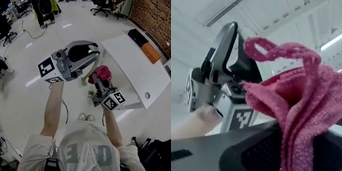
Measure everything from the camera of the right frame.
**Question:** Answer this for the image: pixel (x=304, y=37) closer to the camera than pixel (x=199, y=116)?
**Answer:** no

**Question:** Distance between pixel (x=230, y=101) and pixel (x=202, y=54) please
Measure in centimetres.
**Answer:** 242

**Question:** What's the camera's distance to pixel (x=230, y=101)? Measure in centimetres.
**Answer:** 15

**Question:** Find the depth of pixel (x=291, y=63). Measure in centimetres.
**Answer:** 341

